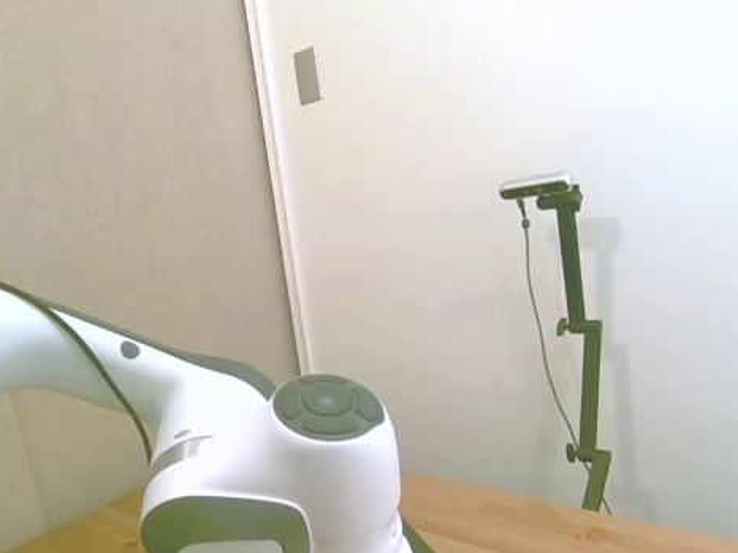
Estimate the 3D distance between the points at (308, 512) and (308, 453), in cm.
4.7
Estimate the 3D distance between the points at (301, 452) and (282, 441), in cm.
1.4
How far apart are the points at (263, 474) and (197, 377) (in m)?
0.122
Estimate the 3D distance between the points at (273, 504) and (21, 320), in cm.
19.6
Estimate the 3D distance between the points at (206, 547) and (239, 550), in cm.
2.1
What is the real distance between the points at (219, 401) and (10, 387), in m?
0.139
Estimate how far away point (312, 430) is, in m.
0.373
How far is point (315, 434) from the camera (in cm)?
37.1
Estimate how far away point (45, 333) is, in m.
0.407
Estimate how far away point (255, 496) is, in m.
0.386
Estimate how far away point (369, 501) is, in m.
0.399
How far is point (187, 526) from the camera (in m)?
0.380
